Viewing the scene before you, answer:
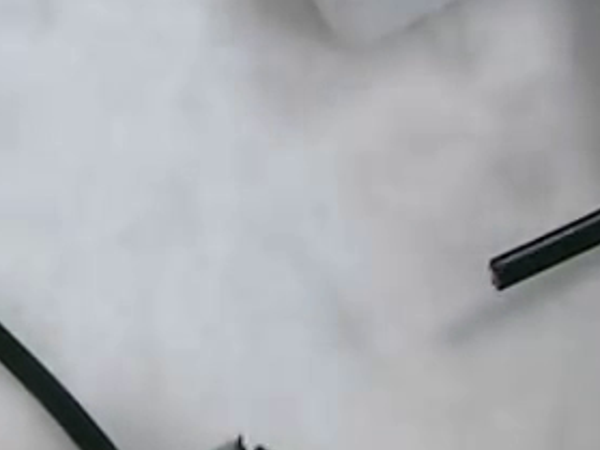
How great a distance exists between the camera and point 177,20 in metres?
0.170

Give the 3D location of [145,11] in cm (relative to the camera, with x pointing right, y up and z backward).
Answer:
(-2.7, 3.7, -17.1)

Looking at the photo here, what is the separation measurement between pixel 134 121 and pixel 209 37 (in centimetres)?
1.9

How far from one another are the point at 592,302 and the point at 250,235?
0.055 meters

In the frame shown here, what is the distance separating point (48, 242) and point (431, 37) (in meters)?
0.073

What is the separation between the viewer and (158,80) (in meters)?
0.168

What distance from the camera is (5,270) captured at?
0.525 ft

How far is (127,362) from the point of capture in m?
0.156

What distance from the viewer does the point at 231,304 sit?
6.17 inches

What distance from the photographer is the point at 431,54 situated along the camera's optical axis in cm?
16.5

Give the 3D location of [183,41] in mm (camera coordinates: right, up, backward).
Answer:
(-20, 31, -169)

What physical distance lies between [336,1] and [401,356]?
58 millimetres

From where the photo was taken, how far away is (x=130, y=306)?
15.8 cm

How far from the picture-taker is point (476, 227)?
15.6cm

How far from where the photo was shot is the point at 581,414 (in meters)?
0.148

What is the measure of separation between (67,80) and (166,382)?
0.055m

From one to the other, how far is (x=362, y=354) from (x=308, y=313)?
0.036 ft

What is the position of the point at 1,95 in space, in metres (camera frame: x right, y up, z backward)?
(-0.051, 0.022, -0.169)
